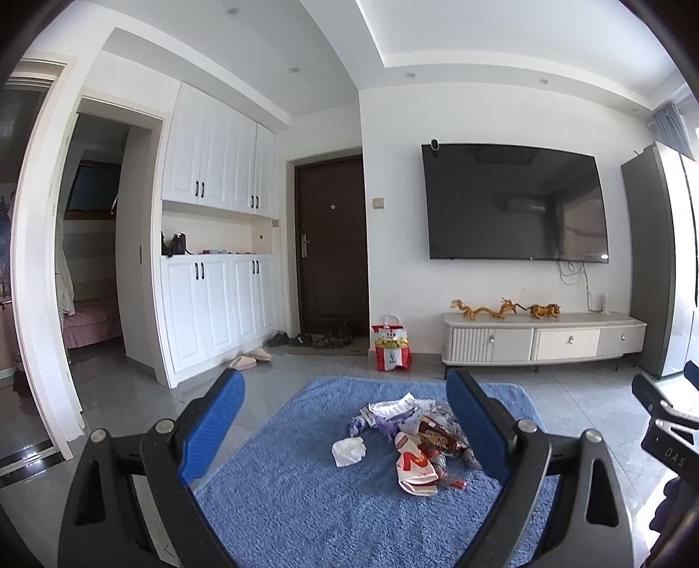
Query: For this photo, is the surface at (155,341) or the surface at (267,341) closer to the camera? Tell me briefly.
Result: The surface at (155,341), by the look of it.
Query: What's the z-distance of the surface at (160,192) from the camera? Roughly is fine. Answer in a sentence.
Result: The surface at (160,192) sits about 1.5m away.
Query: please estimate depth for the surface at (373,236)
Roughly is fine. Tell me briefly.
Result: Around 2.1m.
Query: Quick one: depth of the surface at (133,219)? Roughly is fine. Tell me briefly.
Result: Depth: 1.6m.
